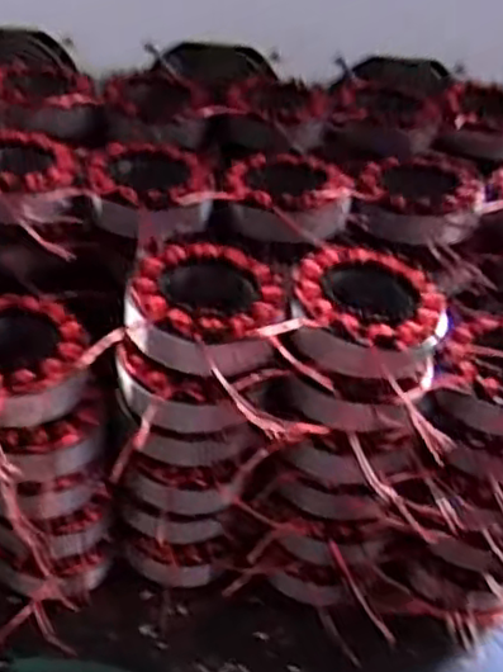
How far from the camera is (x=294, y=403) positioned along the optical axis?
48.6 centimetres

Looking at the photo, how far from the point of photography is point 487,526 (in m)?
0.512

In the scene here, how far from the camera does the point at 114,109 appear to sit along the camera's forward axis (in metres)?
0.644

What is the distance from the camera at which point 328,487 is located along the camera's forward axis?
0.505 m

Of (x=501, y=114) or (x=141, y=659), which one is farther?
(x=501, y=114)

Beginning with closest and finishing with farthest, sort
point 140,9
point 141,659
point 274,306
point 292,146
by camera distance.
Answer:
point 274,306 → point 141,659 → point 292,146 → point 140,9

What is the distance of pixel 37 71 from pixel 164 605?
0.440 meters

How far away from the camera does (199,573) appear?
0.542 m

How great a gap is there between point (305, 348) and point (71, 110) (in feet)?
1.005

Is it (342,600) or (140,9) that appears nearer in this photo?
(342,600)

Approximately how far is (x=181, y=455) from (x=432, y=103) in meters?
0.384

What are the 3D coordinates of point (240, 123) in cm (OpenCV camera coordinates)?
(-1.0, -16.3, 67.2)

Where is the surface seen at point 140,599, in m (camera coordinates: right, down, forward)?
(-0.076, 0.179, 0.548)

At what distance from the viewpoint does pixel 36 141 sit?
57.6 cm

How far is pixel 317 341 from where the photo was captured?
455 mm

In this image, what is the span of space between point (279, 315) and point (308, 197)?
0.426ft

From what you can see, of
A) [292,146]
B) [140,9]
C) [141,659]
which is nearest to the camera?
[141,659]

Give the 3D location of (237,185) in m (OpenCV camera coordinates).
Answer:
(-0.010, -0.099, 0.574)

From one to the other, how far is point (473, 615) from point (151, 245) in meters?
0.317

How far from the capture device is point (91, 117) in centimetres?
64.8

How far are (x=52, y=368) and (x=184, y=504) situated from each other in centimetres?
13.4

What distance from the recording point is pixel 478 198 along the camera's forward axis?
1.953 ft
